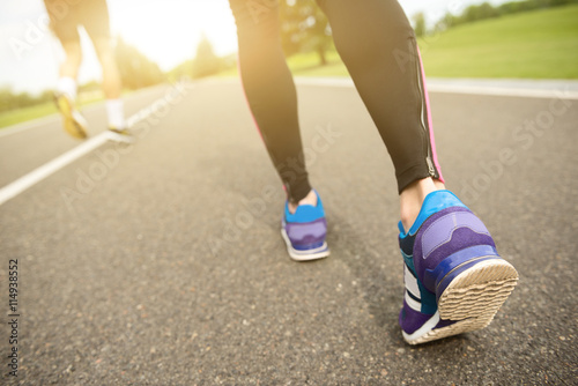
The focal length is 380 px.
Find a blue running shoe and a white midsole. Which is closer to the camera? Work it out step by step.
Blue running shoe: pixel (450, 272), depth ≈ 40.1 cm
White midsole: pixel (304, 253), depth ≈ 66.8 cm
Depths: 40.1 < 66.8
Answer: blue running shoe
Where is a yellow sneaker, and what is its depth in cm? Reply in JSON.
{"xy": [71, 117], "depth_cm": 139.6}
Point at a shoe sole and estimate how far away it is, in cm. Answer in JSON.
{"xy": [472, 299], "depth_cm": 40.8}
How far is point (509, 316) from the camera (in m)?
0.517
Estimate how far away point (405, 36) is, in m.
0.469
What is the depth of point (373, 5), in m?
0.468
